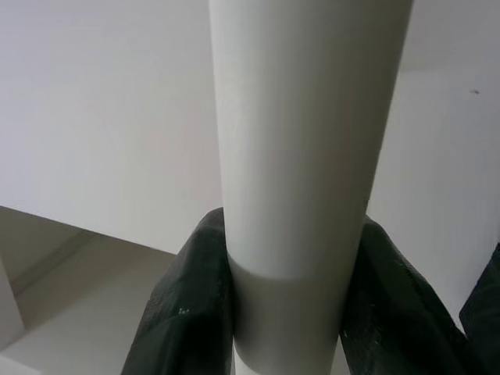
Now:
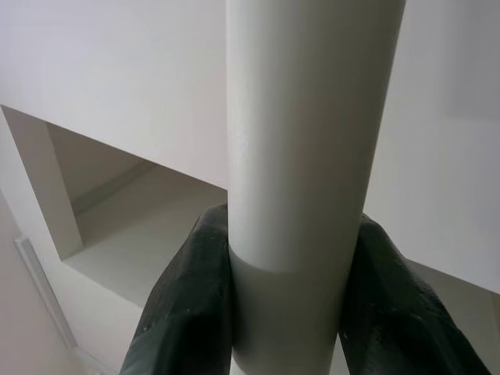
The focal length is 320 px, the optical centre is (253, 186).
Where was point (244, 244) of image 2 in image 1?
moved
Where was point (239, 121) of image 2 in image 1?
moved
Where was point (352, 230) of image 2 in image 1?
on the gripper
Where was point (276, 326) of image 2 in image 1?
moved
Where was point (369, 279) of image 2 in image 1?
on the gripper
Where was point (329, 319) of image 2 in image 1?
on the gripper
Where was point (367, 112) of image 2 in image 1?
on the gripper
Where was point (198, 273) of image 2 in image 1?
on the gripper
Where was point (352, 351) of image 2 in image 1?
on the gripper
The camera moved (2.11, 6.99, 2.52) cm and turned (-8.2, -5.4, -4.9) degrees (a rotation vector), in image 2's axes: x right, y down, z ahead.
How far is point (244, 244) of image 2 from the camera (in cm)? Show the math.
In image 1: it moved, so can't triangulate
Estimated depth ~ 6.3 cm
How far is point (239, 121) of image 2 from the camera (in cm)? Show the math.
In image 1: it moved, so can't triangulate
Estimated depth ~ 6.0 cm
